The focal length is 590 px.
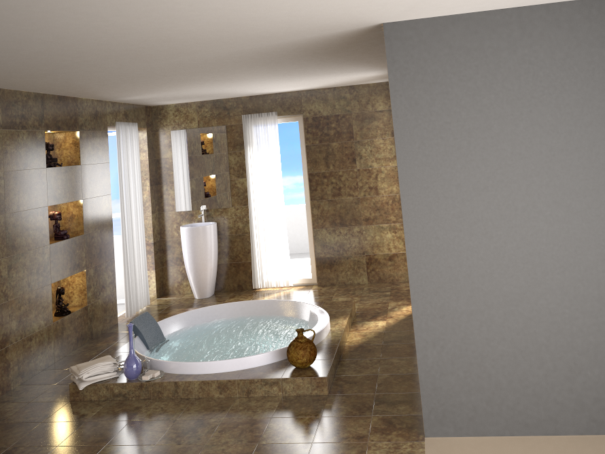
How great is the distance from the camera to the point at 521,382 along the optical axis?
3685 millimetres

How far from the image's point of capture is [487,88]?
346 centimetres

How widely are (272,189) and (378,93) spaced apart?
1.84 meters

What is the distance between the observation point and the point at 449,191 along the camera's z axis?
11.8ft

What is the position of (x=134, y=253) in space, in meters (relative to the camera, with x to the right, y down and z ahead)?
(-1.99, 0.29, 7.29)

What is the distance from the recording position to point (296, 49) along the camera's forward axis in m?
4.26

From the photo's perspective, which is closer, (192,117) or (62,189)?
(62,189)

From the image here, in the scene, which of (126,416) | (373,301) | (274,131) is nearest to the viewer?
(126,416)

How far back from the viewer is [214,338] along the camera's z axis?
587 cm

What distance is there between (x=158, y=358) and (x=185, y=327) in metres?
0.81

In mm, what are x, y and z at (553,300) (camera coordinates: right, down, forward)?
(1465, 419, 3580)

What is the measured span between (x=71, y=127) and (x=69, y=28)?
3274 mm

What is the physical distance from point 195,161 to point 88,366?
3504 millimetres

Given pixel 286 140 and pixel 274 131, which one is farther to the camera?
pixel 286 140

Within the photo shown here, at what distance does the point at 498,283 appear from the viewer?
3624mm

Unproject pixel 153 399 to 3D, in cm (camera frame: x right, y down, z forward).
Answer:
(-111, 124, 484)

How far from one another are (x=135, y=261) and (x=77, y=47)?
4.12 metres

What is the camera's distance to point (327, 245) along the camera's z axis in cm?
771

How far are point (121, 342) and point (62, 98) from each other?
2.51 metres

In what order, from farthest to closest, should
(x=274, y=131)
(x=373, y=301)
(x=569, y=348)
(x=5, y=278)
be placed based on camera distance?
(x=274, y=131)
(x=373, y=301)
(x=5, y=278)
(x=569, y=348)

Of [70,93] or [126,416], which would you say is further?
[70,93]

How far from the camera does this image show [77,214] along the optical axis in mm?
6315

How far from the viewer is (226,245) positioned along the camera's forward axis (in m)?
7.96
